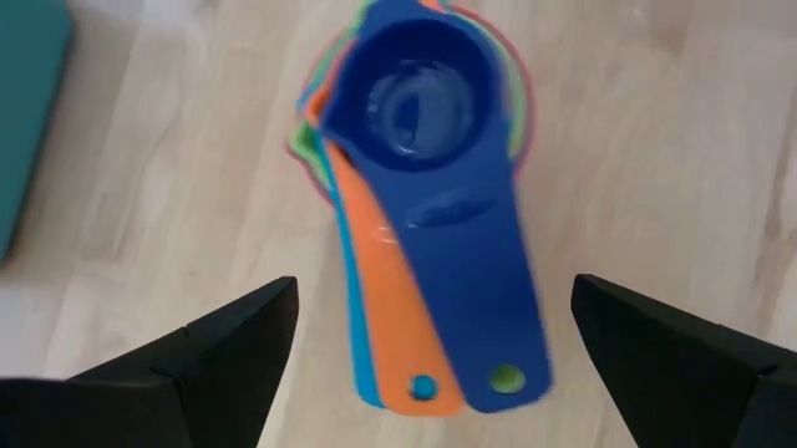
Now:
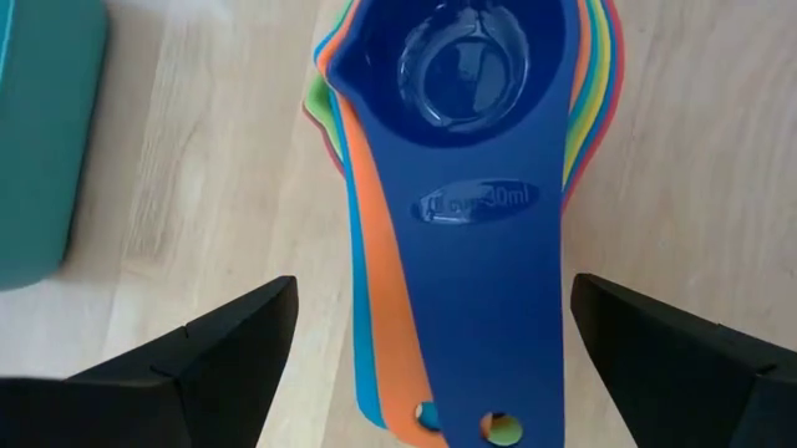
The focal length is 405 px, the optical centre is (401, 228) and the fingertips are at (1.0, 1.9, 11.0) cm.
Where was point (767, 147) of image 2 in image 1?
[640, 181]
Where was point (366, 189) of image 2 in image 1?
[360, 215]
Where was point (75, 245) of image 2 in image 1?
[21, 244]
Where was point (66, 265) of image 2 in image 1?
[10, 263]
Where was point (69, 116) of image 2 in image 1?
[27, 116]
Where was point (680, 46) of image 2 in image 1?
[580, 104]
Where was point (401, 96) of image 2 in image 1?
[373, 131]
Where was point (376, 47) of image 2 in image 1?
[352, 98]
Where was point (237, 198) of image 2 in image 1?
[204, 205]
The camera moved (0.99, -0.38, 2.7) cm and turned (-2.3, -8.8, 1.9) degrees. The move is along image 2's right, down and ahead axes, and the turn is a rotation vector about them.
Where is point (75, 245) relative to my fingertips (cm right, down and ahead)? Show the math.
Same point in image 1: (21, 244)
Lens distortion: small
With the camera's turn undone = (21, 244) rotated by (2.3, 8.8, -1.9) degrees = (125, 237)
Parallax in x = 125 - 75 = 50 px
Pixels from centre = 125 - 401 = -276 px
Depth = (focal length * move right - pixels from centre * move ahead) / parallax = (405 * 0.99 - (-276) * 2.7) / 50 = (400.95 - (-745.2)) / 50 = 1146.15 / 50 = 22.9 cm
Right of the camera: about -18.7 cm
Down from the camera: about 1.0 cm
Offset = (right, down, depth) - fingertips = (-18.7, 1.0, 22.9) - (1.0, 1.9, 11.0) = (-19.7, -0.9, 11.9) cm
Would the fingertips close on that exact spot? no
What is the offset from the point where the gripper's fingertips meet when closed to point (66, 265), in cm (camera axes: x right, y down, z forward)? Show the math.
Same point in image 1: (10, 263)
Lens distortion: small
With the camera's turn undone = (10, 263) rotated by (2.3, 8.8, -1.9) degrees = (117, 254)
Parallax in x = 117 - 66 = 51 px
Pixels from centre = 117 - 401 = -284 px
Depth = (focal length * move right - pixels from centre * move ahead) / parallax = (405 * 0.99 - (-284) * 2.7) / 51 = (400.95 - (-766.8)) / 51 = 1167.75 / 51 = 22.9 cm
Right of the camera: about -19.2 cm
Down from the camera: about 2.2 cm
Offset = (right, down, depth) - fingertips = (-19.2, 2.2, 22.9) - (1.0, 1.9, 11.0) = (-20.2, 0.3, 11.9) cm
Would the fingertips close on that exact spot? no
